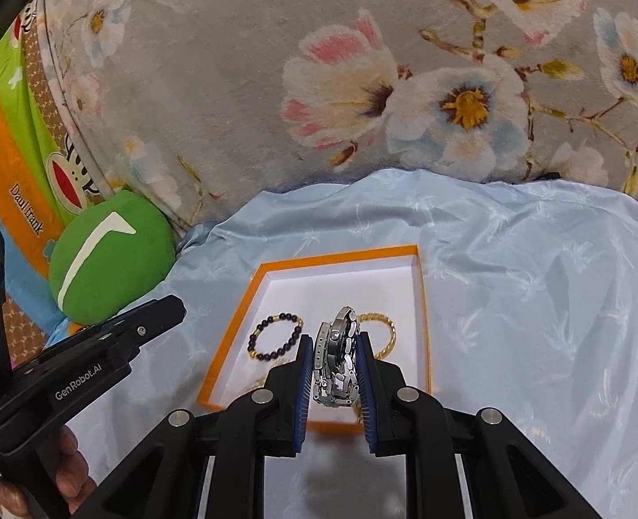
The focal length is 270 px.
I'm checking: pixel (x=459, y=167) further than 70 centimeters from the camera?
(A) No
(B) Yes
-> (A)
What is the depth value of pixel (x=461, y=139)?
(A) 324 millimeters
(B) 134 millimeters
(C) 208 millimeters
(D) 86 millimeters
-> (A)
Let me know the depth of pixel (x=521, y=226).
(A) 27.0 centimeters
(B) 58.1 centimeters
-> (A)
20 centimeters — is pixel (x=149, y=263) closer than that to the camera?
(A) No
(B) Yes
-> (A)
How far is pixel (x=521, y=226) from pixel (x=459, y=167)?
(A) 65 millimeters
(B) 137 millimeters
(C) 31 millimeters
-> (B)
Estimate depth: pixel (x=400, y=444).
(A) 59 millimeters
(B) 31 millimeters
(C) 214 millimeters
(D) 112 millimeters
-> (A)
